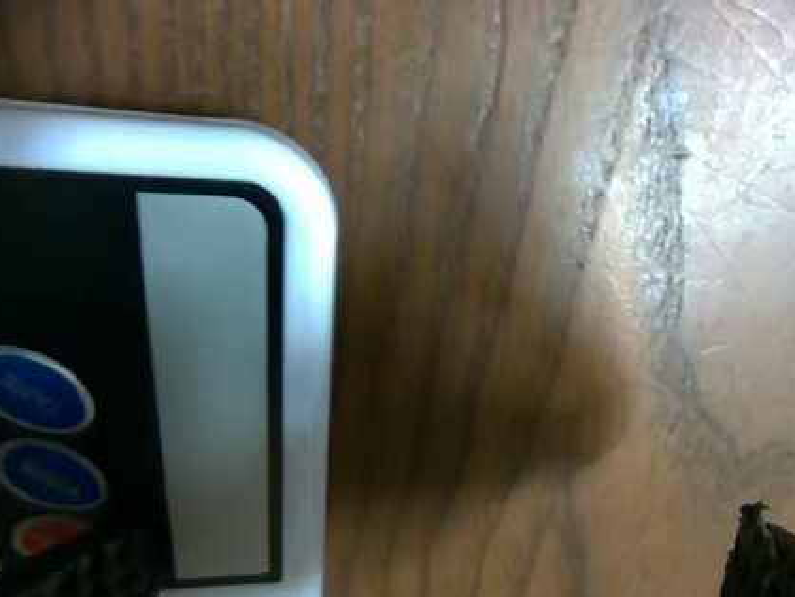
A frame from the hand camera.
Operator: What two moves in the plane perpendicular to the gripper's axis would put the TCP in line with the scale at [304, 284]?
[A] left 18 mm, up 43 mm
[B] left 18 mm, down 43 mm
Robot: A
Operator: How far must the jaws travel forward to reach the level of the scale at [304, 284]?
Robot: 6 mm
